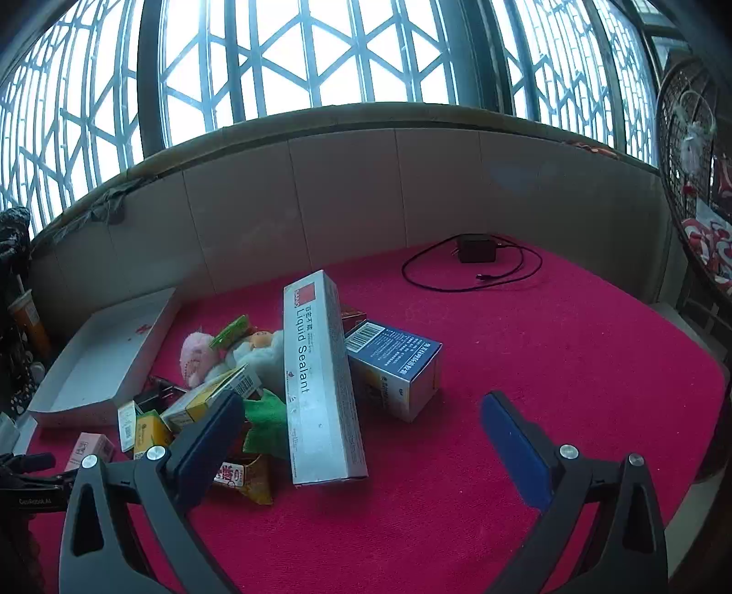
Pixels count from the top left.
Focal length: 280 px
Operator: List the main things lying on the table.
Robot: Boxes, a plush toy, a snack packet, a black charger with a cable
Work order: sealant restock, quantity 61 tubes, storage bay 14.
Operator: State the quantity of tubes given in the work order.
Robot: The work order gives a quantity of 61 tubes.
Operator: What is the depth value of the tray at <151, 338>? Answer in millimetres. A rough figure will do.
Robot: around 326 mm
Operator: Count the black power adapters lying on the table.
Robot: There is one black power adapter on the table.
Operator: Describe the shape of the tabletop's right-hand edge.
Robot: Curved and rounded
